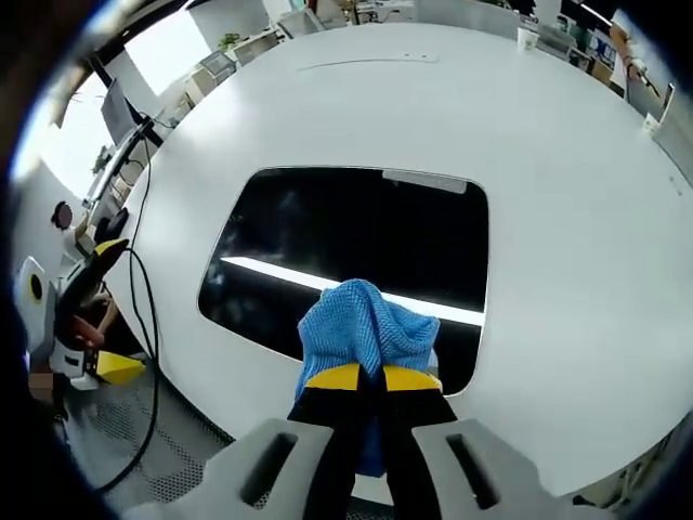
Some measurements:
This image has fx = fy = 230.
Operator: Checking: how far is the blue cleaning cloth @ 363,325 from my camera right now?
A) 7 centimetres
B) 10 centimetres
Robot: B) 10 centimetres
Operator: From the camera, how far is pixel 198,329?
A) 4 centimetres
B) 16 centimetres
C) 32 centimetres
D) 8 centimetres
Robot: B) 16 centimetres
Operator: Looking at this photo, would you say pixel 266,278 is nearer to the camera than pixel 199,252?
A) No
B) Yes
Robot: B) Yes
